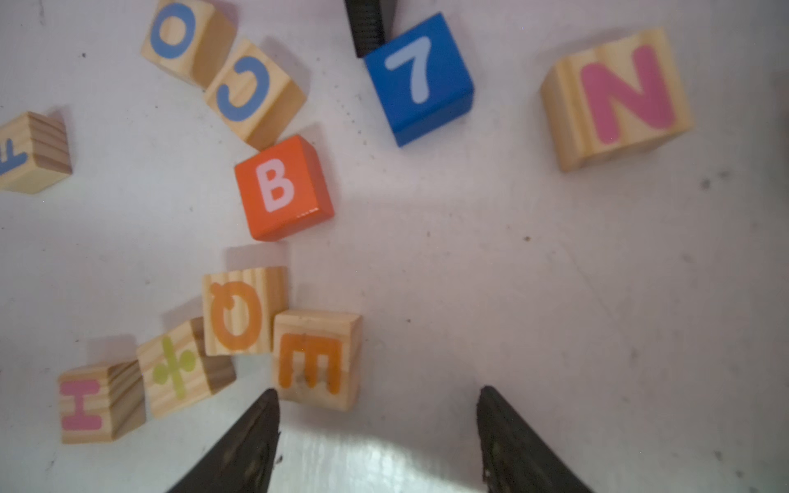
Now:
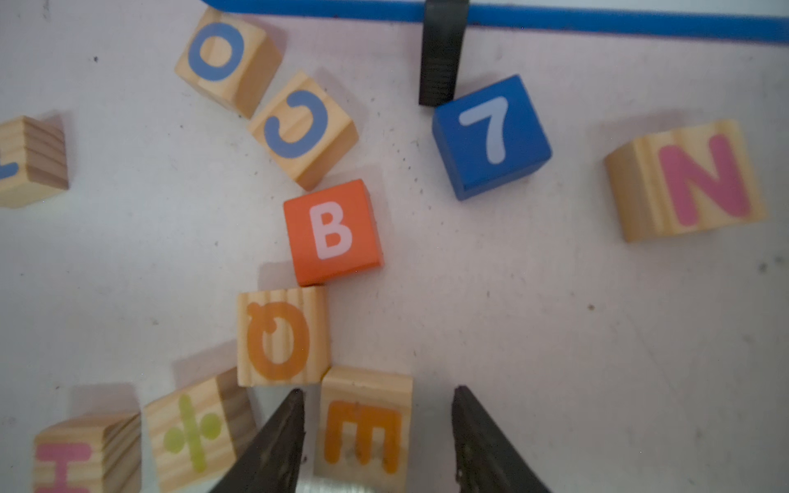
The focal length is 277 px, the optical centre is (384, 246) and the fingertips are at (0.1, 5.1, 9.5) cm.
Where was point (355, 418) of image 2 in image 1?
[303, 348]
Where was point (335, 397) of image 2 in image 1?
[286, 331]
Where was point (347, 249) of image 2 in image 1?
[290, 200]
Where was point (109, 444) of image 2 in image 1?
[114, 380]
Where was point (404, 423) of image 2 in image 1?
[345, 350]
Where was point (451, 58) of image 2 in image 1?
[371, 4]
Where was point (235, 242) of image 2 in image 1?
[206, 206]
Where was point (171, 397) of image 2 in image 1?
[156, 339]
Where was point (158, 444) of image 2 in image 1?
[148, 378]
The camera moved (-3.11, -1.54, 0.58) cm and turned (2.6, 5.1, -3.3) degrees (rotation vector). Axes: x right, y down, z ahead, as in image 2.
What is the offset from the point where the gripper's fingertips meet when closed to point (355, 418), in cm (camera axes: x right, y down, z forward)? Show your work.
Match in image 1: (303, 348)
Lens distortion: small
With the camera's turn undone = (303, 348) rotated by (-2.6, -5.1, 3.3) degrees = (267, 360)
Disparity in x = 267 - 355 = -88 px
Pixels from centre = 267 - 384 = -117 px
Depth = (focal length * move right - pixels from centre * move ahead) / disparity = (277 * (-3.11) - (-117) * 0.58) / (-88) = (-861.47 - (-67.86)) / (-88) = -793.61 / (-88) = 9.0 cm
Right of the camera: about -1.0 cm
Down from the camera: about 5.3 cm
From the fingertips = (right, down, depth) - fingertips = (-1.0, 5.3, 9.0) - (0.1, 5.1, 9.5) = (-1.1, 0.2, -0.5) cm
Between the fingers? yes
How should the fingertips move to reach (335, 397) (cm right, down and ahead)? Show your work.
Match in image 1: (286, 331)
Lens distortion: small
With the camera's turn undone = (286, 331) rotated by (-2.6, -5.1, 3.3) degrees = (250, 342)
Disparity in x = 250 - 335 = -85 px
Pixels from centre = 250 - 384 = -134 px
Depth = (focal length * move right - pixels from centre * move ahead) / disparity = (277 * (-3.11) - (-134) * 0.58) / (-85) = (-861.47 - (-77.72)) / (-85) = -783.75 / (-85) = 9.2 cm
Right of the camera: about -1.6 cm
Down from the camera: about 4.7 cm
From the fingertips = (right, down, depth) - fingertips = (-1.6, 4.7, 9.2) - (0.1, 5.1, 9.5) = (-1.7, -0.4, -0.3) cm
Between the fingers? yes
